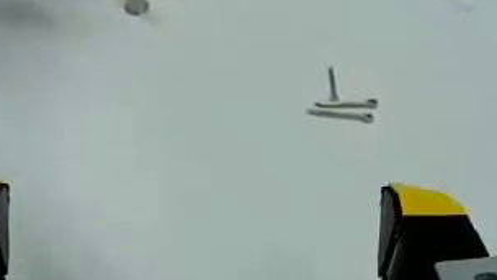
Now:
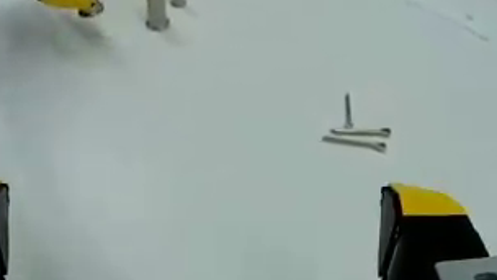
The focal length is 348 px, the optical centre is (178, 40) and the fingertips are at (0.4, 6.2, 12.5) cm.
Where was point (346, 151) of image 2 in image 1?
[332, 123]
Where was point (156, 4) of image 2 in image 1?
out of view
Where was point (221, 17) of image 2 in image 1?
out of view
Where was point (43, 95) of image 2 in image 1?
[29, 82]
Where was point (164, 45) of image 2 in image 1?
[146, 27]
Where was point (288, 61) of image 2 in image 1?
[269, 37]
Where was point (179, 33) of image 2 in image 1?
[159, 16]
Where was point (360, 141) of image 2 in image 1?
[346, 113]
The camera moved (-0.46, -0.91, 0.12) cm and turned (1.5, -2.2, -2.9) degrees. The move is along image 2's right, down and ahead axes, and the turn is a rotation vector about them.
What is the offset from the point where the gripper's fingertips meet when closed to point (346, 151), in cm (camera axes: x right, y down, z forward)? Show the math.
Match in image 1: (332, 123)
Lens distortion: too large to triangulate
Depth: about 22.5 cm
Right of the camera: about 12.3 cm
Down from the camera: about 8.2 cm
From the fingertips = (right, down, depth) - fingertips = (12.3, 8.2, 22.5) - (0.4, 6.2, 12.5) = (11.9, 2.0, 10.0) cm
Would closing now pinch that exact spot? no
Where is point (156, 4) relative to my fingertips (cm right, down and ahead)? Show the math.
Match in image 1: out of view, so can't triangulate
Depth: about 34.9 cm
Right of the camera = (x - centre x) * depth / focal length = (156 - 178) * 34.9 / 348 = -2.2 cm
Down from the camera = (y - centre y) * depth / focal length = (4 - 40) * 34.9 / 348 = -3.6 cm
From the fingertips = (right, down, depth) - fingertips = (-2.2, -3.6, 34.9) - (0.4, 6.2, 12.5) = (-2.6, -9.8, 22.4) cm
Would closing now pinch that exact spot? no
